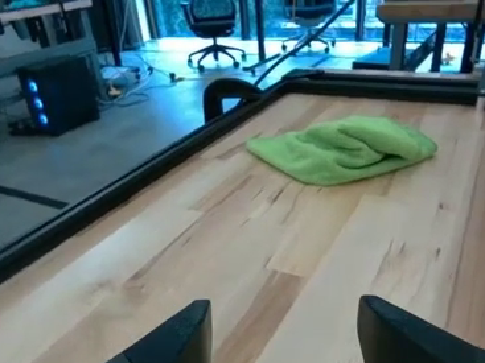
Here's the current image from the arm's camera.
(1) What's the actual width across the green cloth near [352, 149], in meters?
Solution: 0.063
(2) how long the green cloth near [352, 149] in real life
Answer in meters.
Solution: 0.171
(3) Find the distance between the green cloth near [352, 149] and the camera. Answer in meters.
Solution: 0.444
